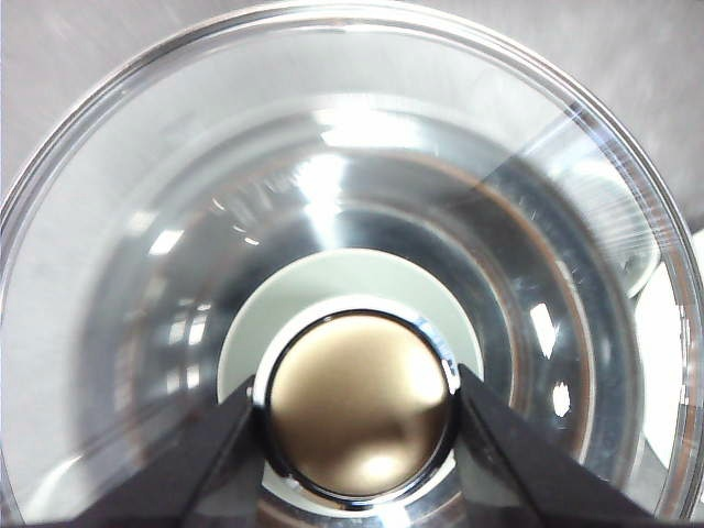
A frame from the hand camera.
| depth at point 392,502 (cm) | 10.4 |
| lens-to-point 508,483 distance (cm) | 8.5 |
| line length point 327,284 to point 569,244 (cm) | 12.2 |
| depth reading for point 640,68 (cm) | 38.7 |
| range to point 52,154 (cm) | 16.0 |
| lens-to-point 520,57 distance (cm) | 17.2 |
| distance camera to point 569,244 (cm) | 20.7 |
